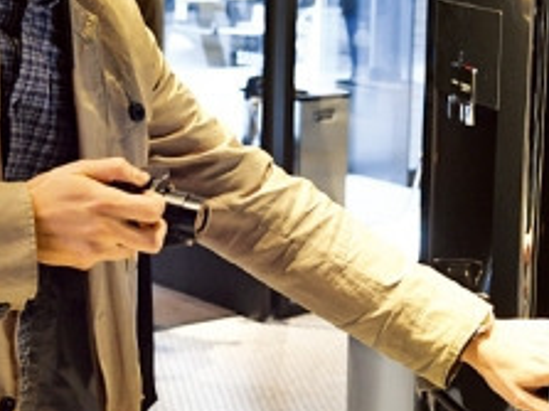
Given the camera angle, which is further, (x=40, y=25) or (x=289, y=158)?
(x=289, y=158)

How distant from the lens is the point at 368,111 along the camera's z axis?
620cm

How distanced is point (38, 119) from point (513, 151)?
0.90m

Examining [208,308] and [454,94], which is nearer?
[454,94]

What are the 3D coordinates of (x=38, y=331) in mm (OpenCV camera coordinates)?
(-268, 142, 1741)

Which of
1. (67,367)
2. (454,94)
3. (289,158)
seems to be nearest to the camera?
(67,367)

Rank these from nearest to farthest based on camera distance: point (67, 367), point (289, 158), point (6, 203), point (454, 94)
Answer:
point (6, 203)
point (67, 367)
point (454, 94)
point (289, 158)

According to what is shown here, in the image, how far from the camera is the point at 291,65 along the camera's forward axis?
17.0 ft

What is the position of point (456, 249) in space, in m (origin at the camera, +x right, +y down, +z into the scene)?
(0.31, 0.08, 2.58)

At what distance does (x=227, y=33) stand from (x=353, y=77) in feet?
2.40

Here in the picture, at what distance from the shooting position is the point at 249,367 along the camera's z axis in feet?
15.6

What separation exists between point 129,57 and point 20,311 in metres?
0.31

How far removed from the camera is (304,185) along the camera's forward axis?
190cm

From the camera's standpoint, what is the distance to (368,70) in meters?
6.12

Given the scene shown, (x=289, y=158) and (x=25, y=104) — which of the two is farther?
(x=289, y=158)

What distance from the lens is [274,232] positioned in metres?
1.85

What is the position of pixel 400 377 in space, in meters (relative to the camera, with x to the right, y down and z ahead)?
(0.20, 0.28, 2.43)

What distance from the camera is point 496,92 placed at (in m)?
2.34

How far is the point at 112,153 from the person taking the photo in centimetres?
168

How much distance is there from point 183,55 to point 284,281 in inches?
152

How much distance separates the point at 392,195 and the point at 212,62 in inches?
44.3

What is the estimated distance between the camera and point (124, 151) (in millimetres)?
1712

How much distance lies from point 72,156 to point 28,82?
0.09 metres
